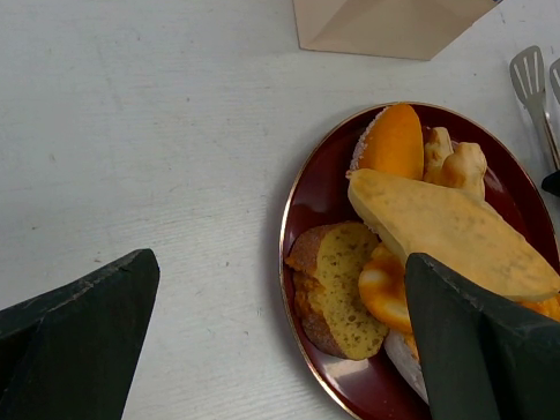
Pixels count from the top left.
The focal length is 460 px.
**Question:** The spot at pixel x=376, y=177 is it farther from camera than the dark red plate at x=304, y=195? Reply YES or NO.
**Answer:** NO

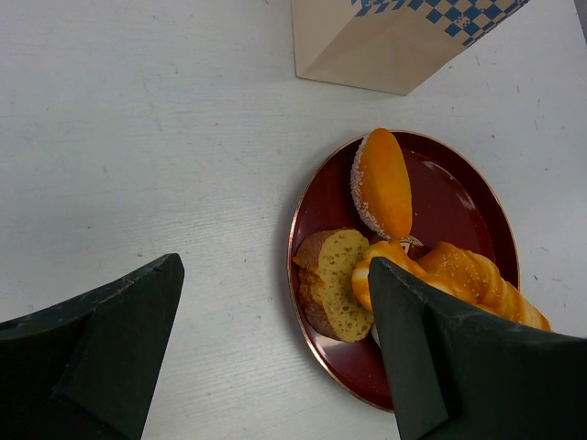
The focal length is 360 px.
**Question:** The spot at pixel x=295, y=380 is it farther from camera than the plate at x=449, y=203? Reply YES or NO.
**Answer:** NO

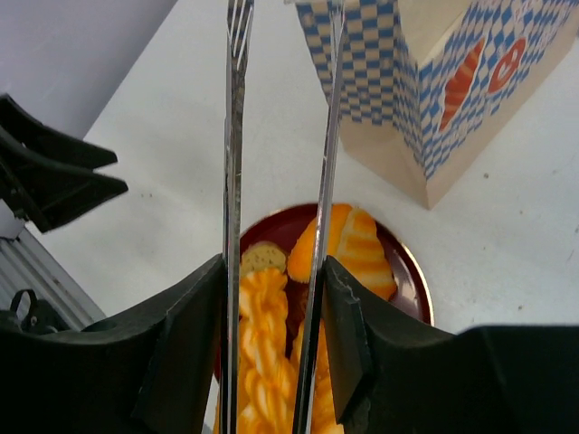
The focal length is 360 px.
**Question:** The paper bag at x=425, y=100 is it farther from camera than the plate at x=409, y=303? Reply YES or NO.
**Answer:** NO

